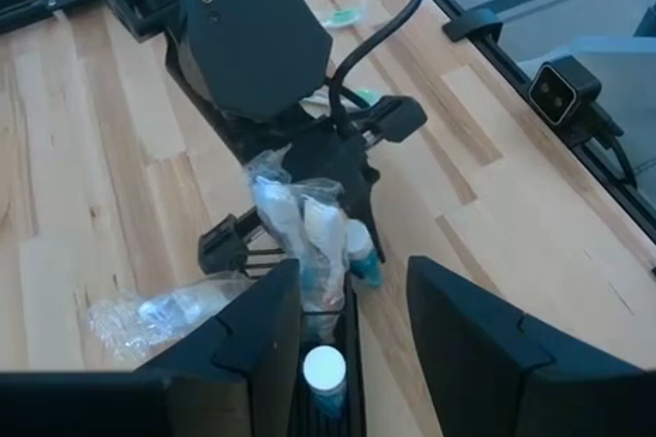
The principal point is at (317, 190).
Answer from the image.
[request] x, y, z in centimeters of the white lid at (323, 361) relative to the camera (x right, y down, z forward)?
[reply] 0.4, 9.1, 24.1
